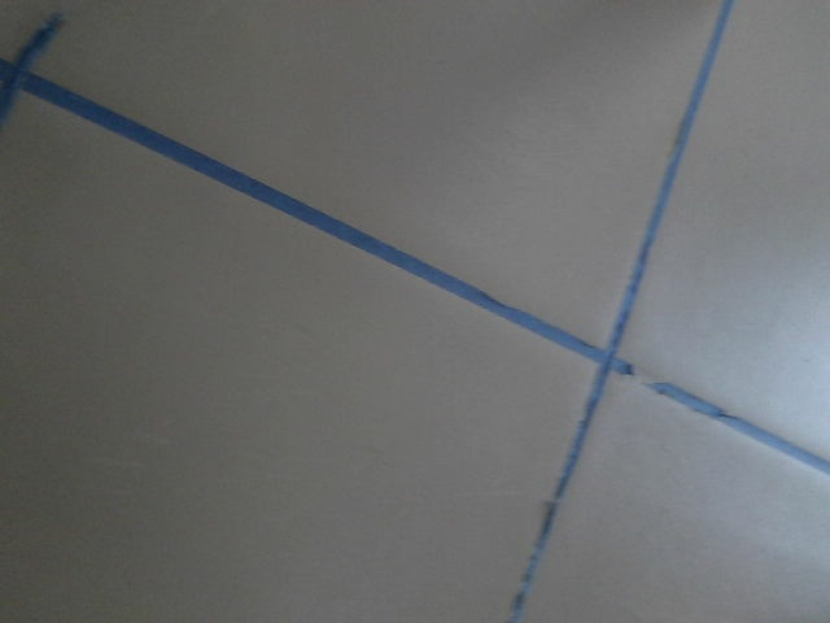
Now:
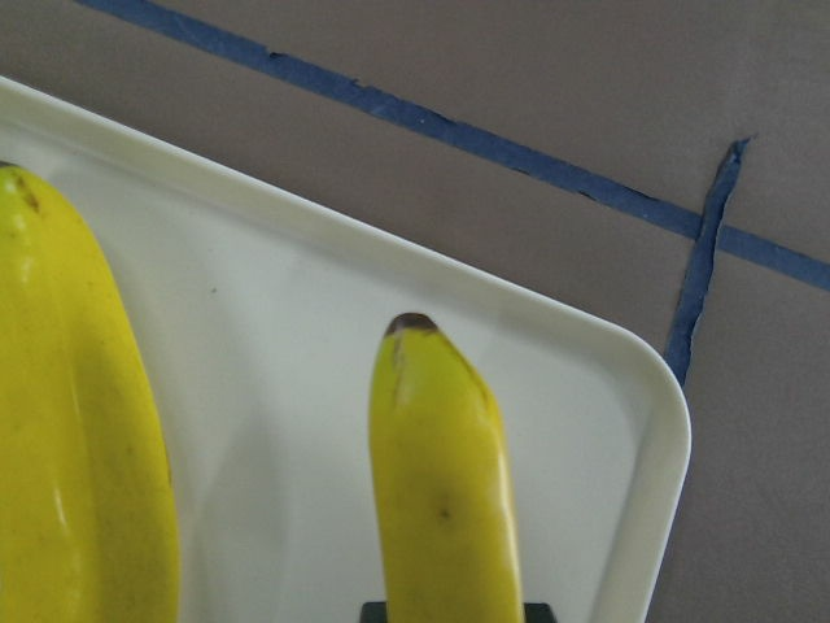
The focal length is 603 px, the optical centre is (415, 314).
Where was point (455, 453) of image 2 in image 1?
out of view
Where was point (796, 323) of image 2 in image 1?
[61, 143]
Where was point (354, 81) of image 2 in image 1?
out of view
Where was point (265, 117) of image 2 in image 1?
out of view
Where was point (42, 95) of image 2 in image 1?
out of view
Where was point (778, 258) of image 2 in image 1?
[55, 96]
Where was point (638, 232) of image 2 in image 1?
out of view
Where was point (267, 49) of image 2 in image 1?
out of view
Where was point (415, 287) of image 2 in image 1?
out of view
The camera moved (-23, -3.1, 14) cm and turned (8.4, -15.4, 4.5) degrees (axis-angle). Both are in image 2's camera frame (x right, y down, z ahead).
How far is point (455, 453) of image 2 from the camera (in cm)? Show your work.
Same point in image 1: out of view, so can't triangulate
Depth ≈ 12.4 cm
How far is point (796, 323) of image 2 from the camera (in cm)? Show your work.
Same point in image 1: (61, 143)
Lens distortion: small
Corrected for the turn = (61, 143) rotated by (-8.4, 15.4, -4.5) degrees = (252, 267)
Parallax in x = 252 - 796 = -544 px
Pixels from centre = 252 - 415 = -163 px
Depth = (focal length × move right - pixels from centre × move ahead) / parallax = (603 × (-23) - (-163) × 14) / (-544) = (-13869 - (-2282)) / (-544) = -11587 / (-544) = 21.3 cm
